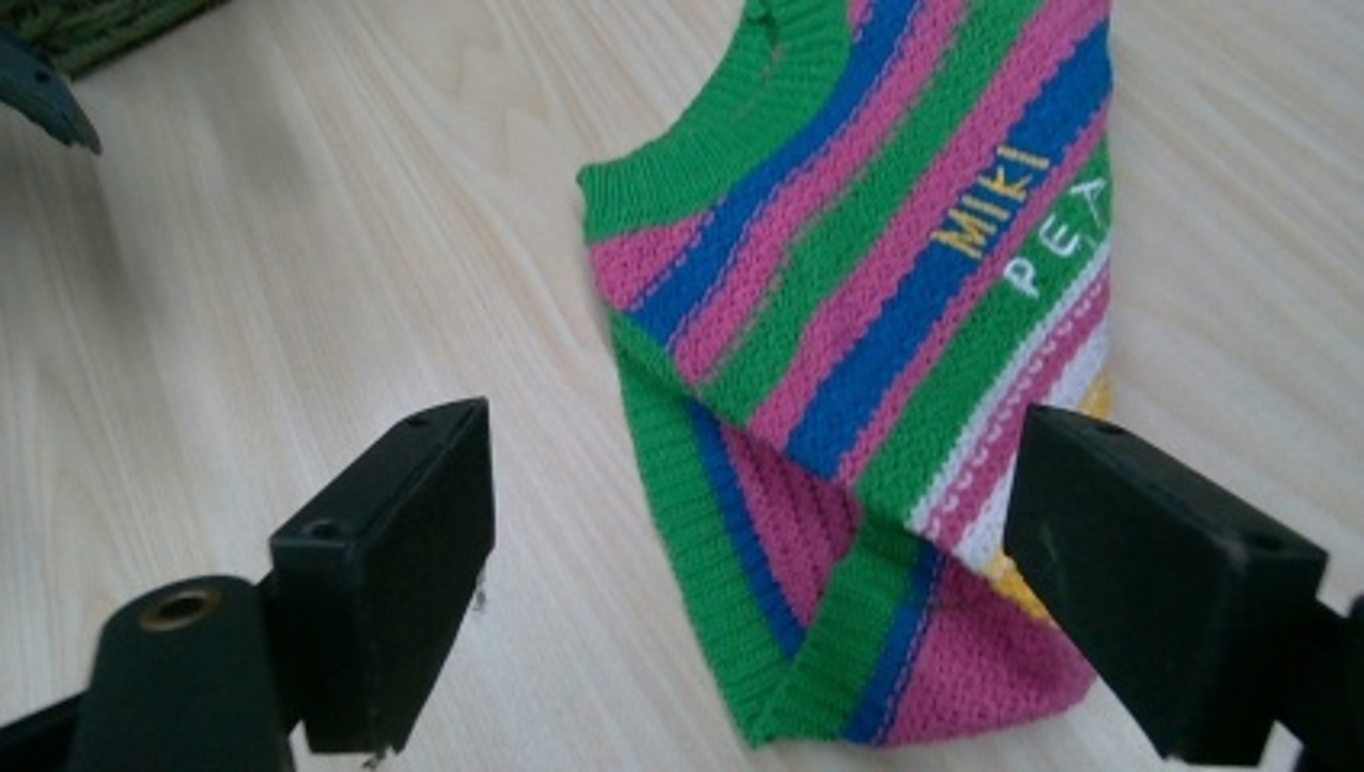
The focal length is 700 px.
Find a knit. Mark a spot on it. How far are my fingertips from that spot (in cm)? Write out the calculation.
Where the fingertips would meet: pixel (736, 426), depth: about 11.2 cm
Knit: pixel (850, 233), depth: about 18.5 cm
Ahead = object depth - fingertip depth = 18.5 - 11.2 = 7.3 cm
Right of the fingertips: about 3.6 cm
Down from the fingertips: about -4.7 cm
Straight-line distance = sqrt(ahead^2 + right^2 + down^2) = sqrt(7.3^2 + 3.6^2 + (-4.7)^2) = 9.4 cm
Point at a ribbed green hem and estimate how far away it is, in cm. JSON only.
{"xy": [645, 188], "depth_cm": 19.8}
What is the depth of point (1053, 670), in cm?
14.9
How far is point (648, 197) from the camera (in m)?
0.197
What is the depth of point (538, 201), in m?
0.226
